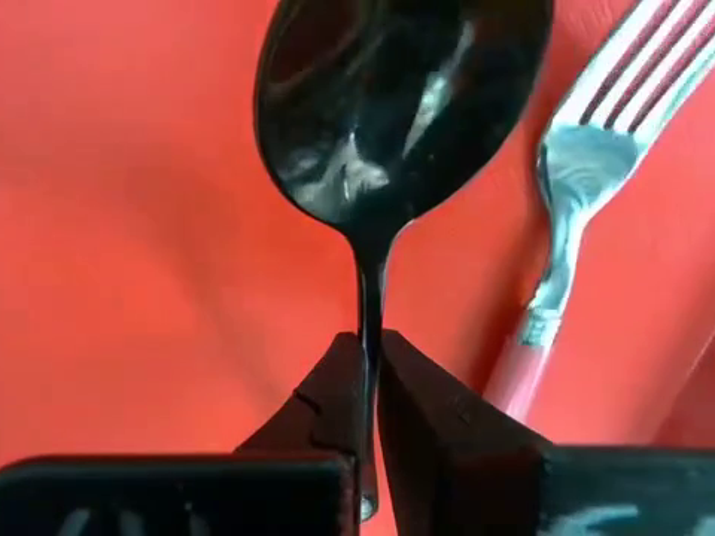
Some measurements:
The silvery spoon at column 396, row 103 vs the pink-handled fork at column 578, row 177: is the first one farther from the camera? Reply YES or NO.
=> NO
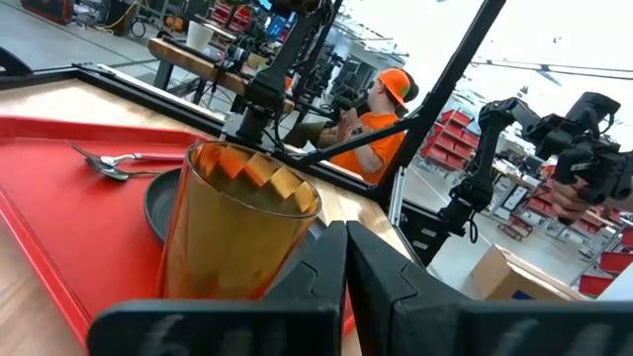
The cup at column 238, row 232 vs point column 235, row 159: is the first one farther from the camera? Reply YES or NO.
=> NO
